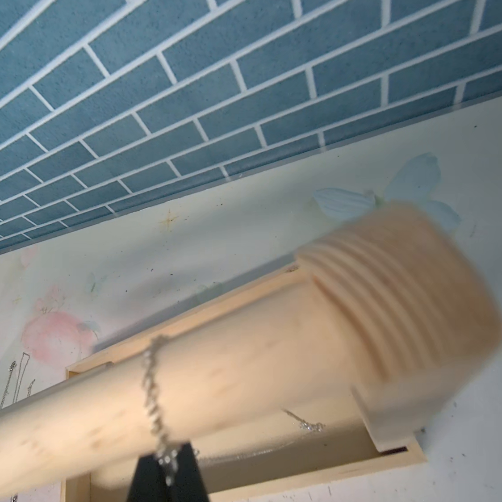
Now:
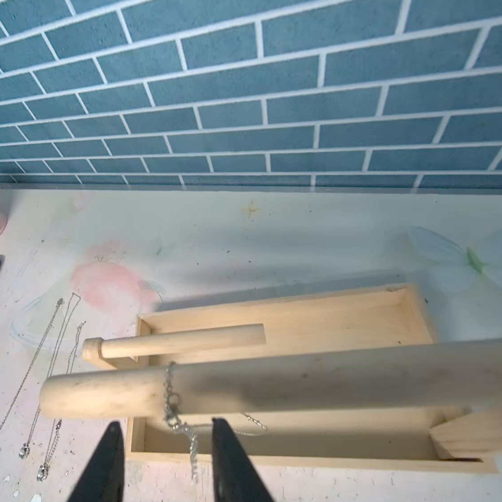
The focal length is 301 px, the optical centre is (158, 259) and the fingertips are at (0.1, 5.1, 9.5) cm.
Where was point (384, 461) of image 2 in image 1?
[318, 472]
